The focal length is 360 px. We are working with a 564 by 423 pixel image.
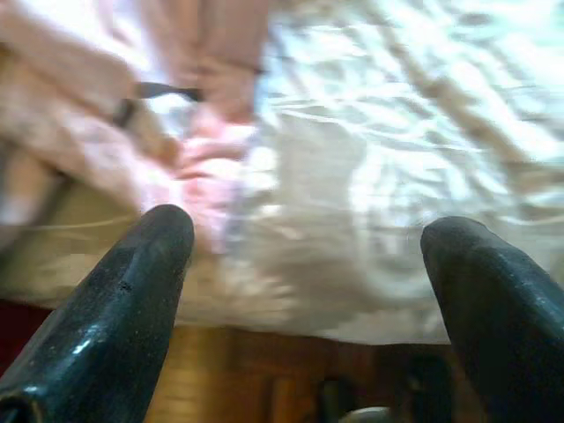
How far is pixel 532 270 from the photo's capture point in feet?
0.220

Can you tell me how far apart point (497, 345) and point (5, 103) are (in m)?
0.293

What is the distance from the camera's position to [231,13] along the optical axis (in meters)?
0.242

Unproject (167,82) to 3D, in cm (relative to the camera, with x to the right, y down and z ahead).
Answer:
(-8.0, -9.1, 24.7)

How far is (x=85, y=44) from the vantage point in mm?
220

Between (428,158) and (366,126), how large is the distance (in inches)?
2.16

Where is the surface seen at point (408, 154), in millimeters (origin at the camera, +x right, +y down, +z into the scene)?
(99, -45, 276)

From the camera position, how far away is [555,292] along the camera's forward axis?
6.2cm

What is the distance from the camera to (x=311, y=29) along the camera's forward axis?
30.2 cm

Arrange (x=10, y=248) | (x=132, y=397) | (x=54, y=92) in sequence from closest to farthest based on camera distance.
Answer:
(x=132, y=397)
(x=54, y=92)
(x=10, y=248)

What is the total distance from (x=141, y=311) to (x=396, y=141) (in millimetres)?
254

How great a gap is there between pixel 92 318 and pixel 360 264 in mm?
231

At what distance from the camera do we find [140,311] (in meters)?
0.065

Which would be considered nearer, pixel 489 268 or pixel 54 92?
pixel 489 268

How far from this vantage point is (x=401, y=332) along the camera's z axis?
0.293 metres

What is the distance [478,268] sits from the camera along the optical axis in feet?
0.244

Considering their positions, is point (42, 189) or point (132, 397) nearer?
point (132, 397)

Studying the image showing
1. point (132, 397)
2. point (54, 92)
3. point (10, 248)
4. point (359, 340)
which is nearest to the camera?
point (132, 397)

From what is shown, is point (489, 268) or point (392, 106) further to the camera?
point (392, 106)

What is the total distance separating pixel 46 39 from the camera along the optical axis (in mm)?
216

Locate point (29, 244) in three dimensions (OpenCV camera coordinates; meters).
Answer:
(-0.197, 0.025, 0.275)

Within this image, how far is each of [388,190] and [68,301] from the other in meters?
0.242

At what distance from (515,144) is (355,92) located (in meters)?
0.131
